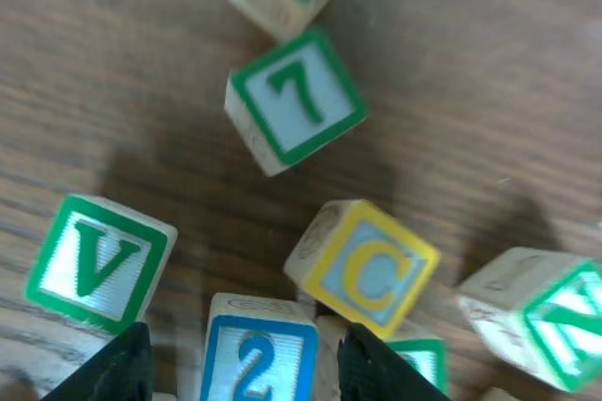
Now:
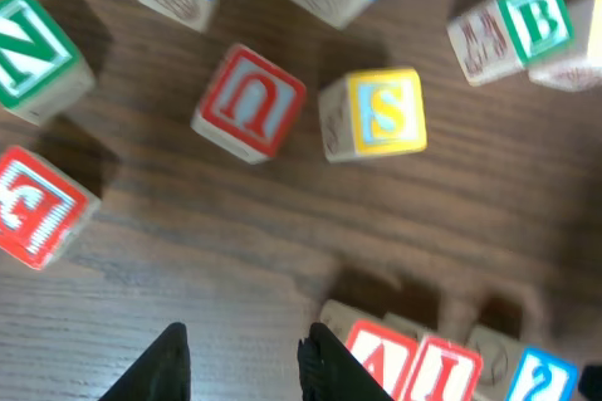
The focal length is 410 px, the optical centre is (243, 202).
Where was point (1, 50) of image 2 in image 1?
[565, 327]
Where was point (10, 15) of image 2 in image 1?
[576, 289]
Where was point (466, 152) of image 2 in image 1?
out of view
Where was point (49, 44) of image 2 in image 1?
out of view
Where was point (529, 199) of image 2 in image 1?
out of view
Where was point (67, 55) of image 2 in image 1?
out of view
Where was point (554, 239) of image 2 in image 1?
out of view
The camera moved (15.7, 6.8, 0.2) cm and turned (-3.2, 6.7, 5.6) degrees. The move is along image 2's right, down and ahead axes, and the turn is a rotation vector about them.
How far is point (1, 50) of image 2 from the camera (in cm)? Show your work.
Match in image 1: (565, 327)
Lens distortion: small
With the camera's turn undone = (565, 327) rotated by (3.2, -6.7, -5.6) degrees = (499, 267)
Shift in x = 499 − 1 = 498 px
Pixels from centre = 499 − 243 = 256 px
Depth = (focal length × move right − pixels from centre × move ahead) / shift = (410 × 15.7 − 256 × 0.2) / 498 = (6437 − 51.2) / 498 = 6385.8 / 498 = 12.8 cm
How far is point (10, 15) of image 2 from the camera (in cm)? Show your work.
Match in image 1: (576, 289)
Lens distortion: small
With the camera's turn undone = (576, 289) rotated by (3.2, -6.7, -5.6) degrees = (506, 232)
Shift in x = 506 − 10 = 496 px
Pixels from centre = 506 − 243 = 263 px
Depth = (focal length × move right − pixels from centre × move ahead) / shift = (410 × 15.7 − 263 × 0.2) / 496 = (6437 − 52.6) / 496 = 6384.4 / 496 = 12.9 cm
